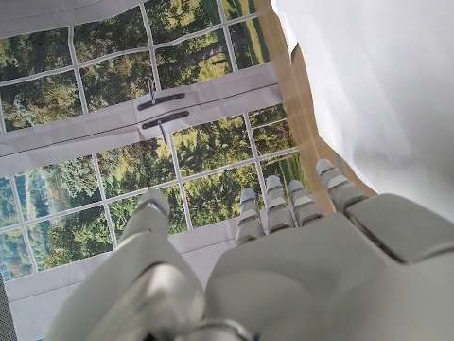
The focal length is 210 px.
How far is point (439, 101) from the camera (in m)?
0.095
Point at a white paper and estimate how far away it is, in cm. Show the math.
Location: (4, 154)
Endpoints: (116, 105), (127, 144)
Apparent span = sqrt((127 - 116)^2 + (144 - 105)^2) = 41 px
True span ≈ 9.7 cm
Distance = focal length * true span / apparent span = 210 * 9.7 / 41 = 49.7 cm
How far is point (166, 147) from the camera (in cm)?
53.0
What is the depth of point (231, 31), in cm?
53.9
